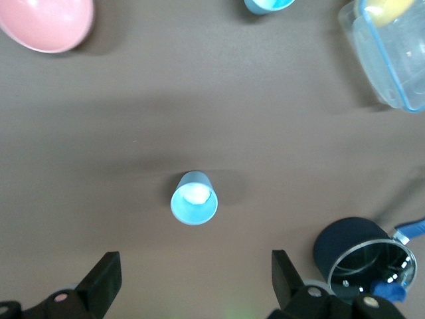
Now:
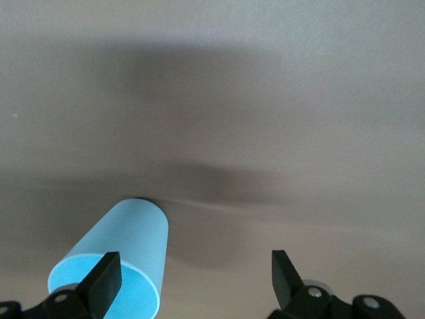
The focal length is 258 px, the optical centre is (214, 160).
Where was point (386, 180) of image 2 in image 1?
[307, 138]
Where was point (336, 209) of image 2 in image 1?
[290, 156]
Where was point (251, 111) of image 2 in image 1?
[241, 118]
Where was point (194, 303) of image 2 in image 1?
[231, 228]
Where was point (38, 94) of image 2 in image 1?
[147, 129]
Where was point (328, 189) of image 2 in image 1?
[283, 147]
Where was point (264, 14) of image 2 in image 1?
[239, 80]
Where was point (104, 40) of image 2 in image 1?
[175, 101]
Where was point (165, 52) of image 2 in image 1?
[201, 101]
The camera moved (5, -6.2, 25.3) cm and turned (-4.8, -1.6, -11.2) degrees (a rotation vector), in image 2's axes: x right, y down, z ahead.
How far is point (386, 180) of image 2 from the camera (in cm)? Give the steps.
Same point in image 1: (307, 138)
Lens distortion: small
Without the rotation = (307, 138) rotated by (4.8, 1.6, 11.2) degrees = (321, 135)
Parallax in x = 321 - 386 = -65 px
Pixels from centre = 321 - 214 = 107 px
Depth = (focal length * move right - pixels from centre * move ahead) / parallax = (258 * 5 - 107 * 25.3) / (-65) = (1290 - 2707.1) / (-65) = -1417.1 / (-65) = 21.8 cm
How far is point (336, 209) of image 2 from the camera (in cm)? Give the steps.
Same point in image 1: (290, 156)
Lens distortion: small
Without the rotation = (290, 156) rotated by (4.8, 1.6, 11.2) degrees = (299, 150)
Parallax in y = 150 - 209 = -59 px
Pixels from centre = 150 - 160 = -10 px
Depth = (focal length * move down - pixels from centre * move ahead) / parallax = (258 * (-6.2) - (-10) * 25.3) / (-59) = (-1599.6 - (-253)) / (-59) = -1346.6 / (-59) = 22.8 cm
